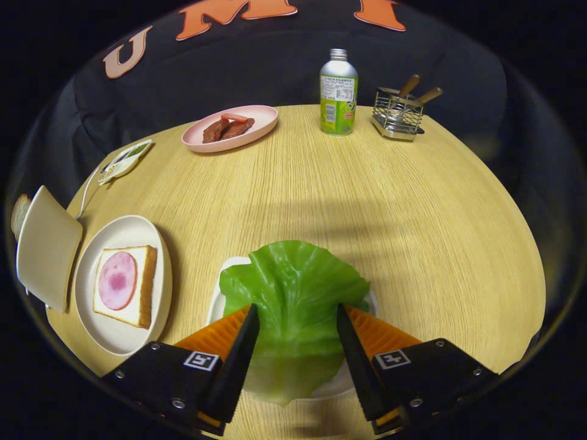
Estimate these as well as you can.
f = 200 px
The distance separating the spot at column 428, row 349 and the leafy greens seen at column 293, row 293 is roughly 10.4 cm.
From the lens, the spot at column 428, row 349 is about 5.6 cm away.
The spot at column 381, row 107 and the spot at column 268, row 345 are 43.8 cm apart.
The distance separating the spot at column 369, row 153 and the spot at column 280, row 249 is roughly 22.9 cm.
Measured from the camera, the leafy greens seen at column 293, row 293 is 13.9 cm away.
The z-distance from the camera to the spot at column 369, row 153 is 28.0 cm.
